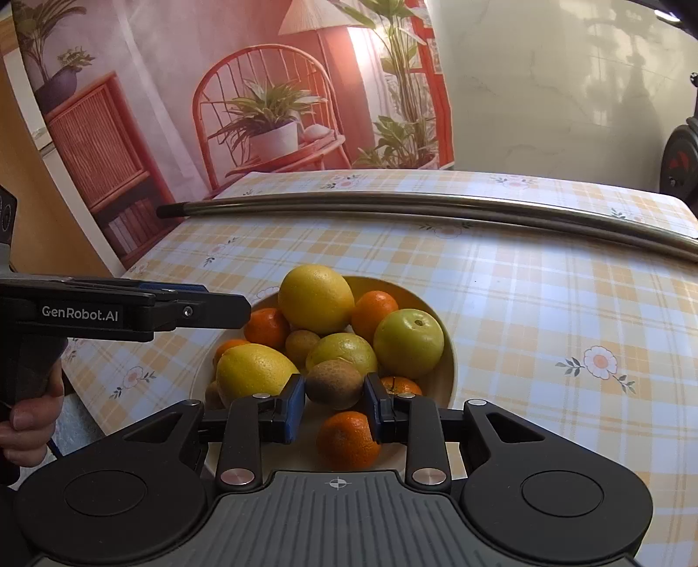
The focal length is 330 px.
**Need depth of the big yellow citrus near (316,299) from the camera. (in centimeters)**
24.3 centimeters.

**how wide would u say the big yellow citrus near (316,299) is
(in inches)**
2.4 inches.

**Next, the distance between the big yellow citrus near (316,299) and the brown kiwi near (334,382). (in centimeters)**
11.7 centimeters.

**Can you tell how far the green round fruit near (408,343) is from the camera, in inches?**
7.7 inches.

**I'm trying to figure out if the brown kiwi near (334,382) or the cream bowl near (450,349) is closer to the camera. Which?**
The brown kiwi.

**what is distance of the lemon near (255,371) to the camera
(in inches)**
7.7 inches.

